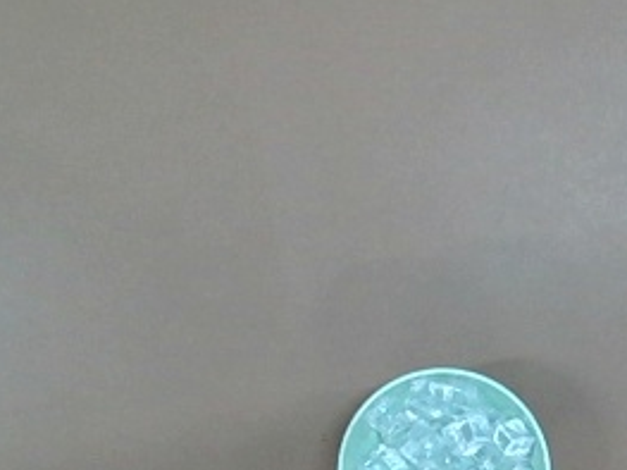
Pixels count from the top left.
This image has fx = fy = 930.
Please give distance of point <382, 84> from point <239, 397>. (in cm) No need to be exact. 23 cm.
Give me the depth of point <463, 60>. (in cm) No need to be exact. 62 cm.
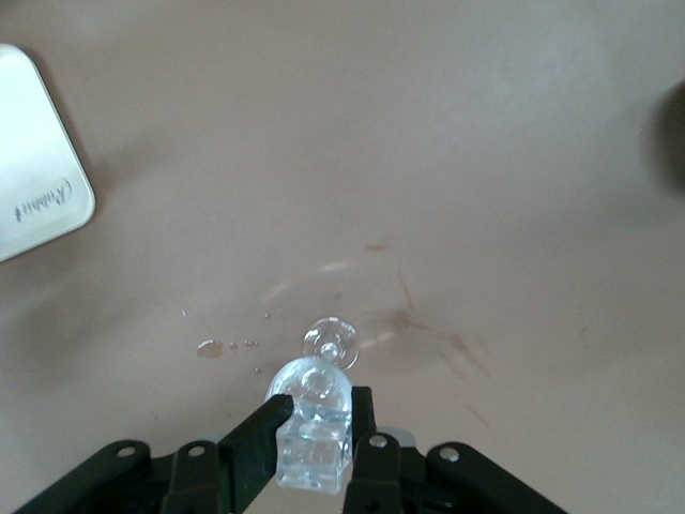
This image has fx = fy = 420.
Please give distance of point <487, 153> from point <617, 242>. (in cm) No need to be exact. 18 cm.
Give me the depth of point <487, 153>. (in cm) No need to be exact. 46 cm.
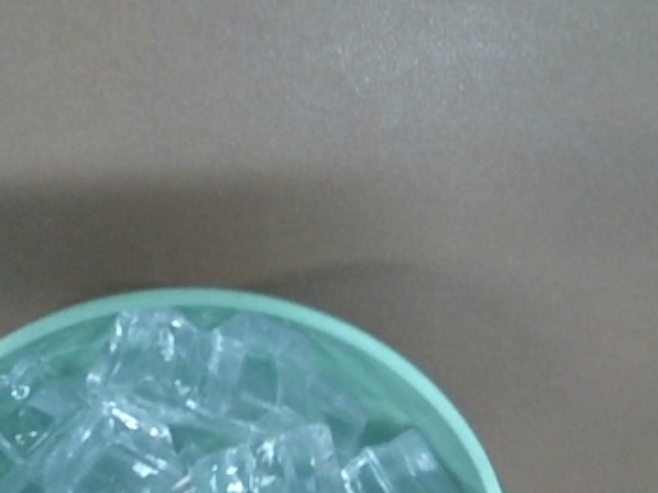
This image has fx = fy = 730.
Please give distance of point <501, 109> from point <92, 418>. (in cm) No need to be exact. 12 cm.
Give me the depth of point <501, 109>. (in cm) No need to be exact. 18 cm.
